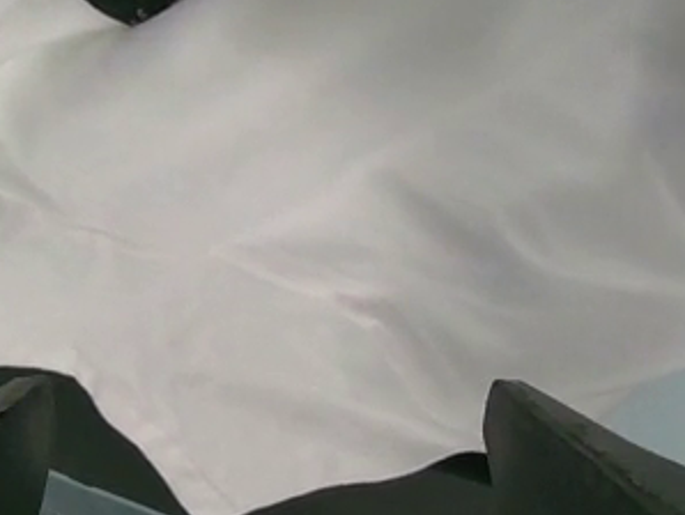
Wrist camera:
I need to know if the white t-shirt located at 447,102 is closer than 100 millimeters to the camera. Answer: nope
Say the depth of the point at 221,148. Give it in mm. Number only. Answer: 226
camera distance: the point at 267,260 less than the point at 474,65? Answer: nope
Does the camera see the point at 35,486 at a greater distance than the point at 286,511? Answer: nope
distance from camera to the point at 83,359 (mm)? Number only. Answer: 352
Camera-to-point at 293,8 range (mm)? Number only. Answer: 186
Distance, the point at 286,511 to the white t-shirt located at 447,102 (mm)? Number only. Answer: 252
